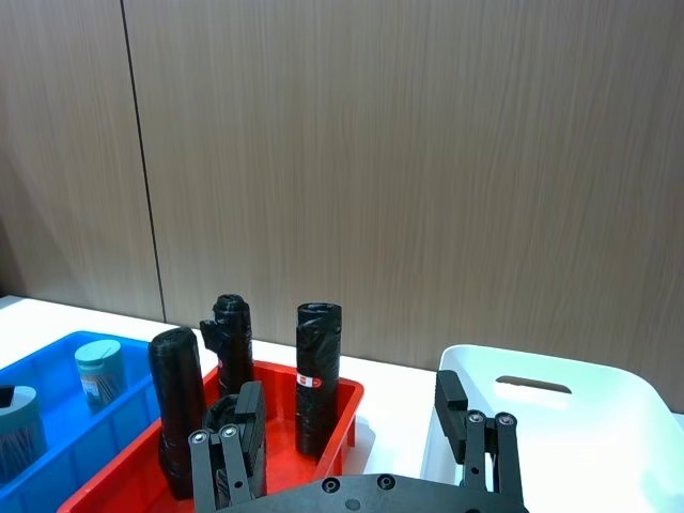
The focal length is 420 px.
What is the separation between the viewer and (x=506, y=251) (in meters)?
0.538

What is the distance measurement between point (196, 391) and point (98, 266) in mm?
493

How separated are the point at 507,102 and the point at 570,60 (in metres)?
0.074

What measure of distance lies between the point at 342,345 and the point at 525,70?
1.453 feet

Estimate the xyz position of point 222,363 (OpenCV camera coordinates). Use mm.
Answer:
(-127, 116, 455)

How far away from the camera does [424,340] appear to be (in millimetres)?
609

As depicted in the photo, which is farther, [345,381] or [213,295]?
[213,295]

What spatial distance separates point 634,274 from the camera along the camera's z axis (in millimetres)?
500

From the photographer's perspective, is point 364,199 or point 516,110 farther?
point 364,199

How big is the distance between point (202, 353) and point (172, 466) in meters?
0.282

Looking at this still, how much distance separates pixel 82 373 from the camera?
1.579ft

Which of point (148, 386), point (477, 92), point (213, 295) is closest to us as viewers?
point (148, 386)

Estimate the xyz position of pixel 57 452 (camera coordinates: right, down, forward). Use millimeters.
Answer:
(-245, 169, 361)

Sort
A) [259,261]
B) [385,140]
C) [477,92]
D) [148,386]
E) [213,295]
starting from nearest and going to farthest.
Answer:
[148,386]
[477,92]
[385,140]
[259,261]
[213,295]

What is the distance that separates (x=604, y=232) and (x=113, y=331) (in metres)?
0.750

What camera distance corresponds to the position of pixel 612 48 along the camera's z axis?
17.35 inches

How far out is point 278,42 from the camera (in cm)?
54.3

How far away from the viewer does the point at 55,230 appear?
2.469 feet

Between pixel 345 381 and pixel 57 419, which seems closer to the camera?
pixel 345 381

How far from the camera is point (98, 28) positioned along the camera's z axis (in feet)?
1.989

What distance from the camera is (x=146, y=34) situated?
590 mm

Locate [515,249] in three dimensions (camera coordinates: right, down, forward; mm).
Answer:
(223, -10, 533)

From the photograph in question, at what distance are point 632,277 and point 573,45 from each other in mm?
277
